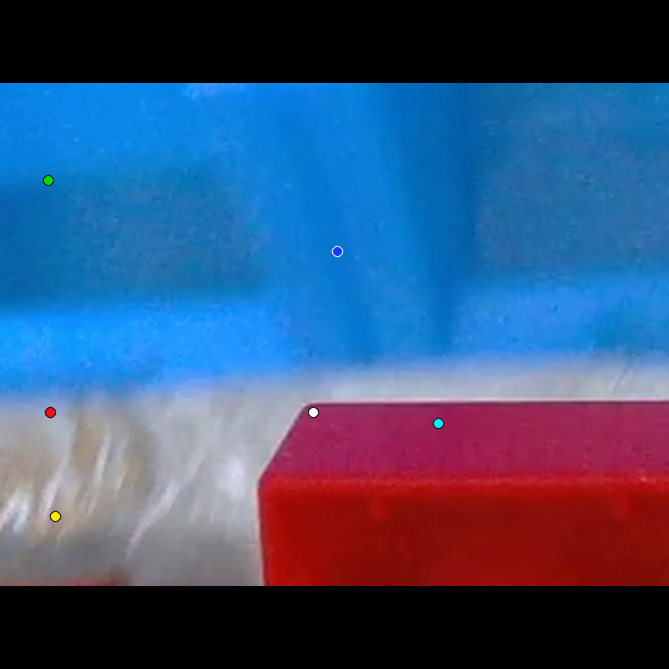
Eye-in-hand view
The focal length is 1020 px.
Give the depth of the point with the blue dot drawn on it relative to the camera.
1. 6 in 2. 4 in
1
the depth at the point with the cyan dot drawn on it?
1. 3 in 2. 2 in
1
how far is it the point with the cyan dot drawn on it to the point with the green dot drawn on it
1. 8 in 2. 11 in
1
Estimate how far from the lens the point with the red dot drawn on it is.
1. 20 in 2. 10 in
2
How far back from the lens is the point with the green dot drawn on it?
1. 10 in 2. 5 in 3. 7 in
1
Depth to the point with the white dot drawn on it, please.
3 in
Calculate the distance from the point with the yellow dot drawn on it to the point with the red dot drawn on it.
1 in
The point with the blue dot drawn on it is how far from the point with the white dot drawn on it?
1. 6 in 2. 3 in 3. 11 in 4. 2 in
2
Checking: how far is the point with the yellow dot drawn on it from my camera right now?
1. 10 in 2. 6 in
1
